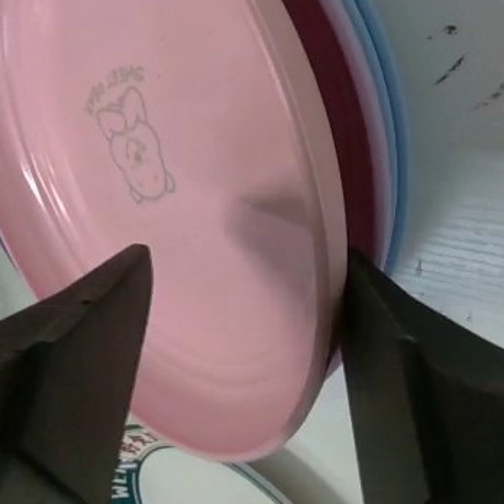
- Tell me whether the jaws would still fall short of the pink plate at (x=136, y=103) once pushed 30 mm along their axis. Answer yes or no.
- Yes.
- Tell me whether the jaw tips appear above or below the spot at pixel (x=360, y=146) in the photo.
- Below.
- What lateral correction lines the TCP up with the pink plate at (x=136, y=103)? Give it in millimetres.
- Left: 36 mm.
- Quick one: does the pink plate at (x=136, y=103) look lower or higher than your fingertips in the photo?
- Higher.
